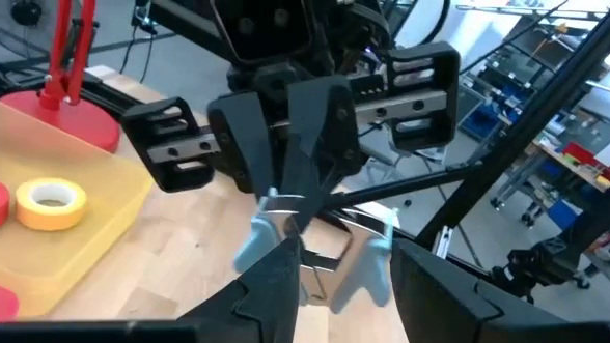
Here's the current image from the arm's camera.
the small yellow tape roll left/right of gripper: Left.
fingers to the small yellow tape roll forward along the approach axis: 23 centimeters.
